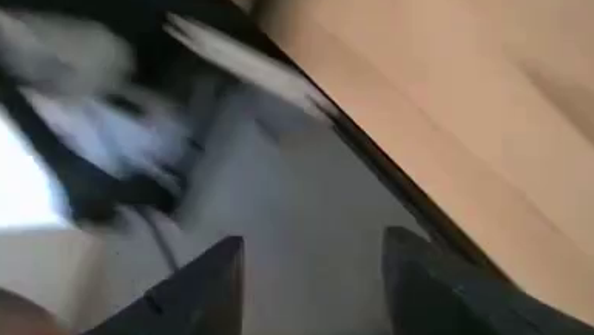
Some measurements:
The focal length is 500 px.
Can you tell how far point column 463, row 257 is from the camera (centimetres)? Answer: approximately 40.5 centimetres
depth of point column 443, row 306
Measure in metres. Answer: approximately 0.077 metres
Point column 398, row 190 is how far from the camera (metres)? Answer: approximately 0.452 metres
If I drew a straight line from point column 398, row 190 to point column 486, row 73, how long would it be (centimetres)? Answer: approximately 12.3 centimetres
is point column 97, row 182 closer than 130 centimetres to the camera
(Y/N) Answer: Y
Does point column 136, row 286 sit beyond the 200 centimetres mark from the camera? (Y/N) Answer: Y
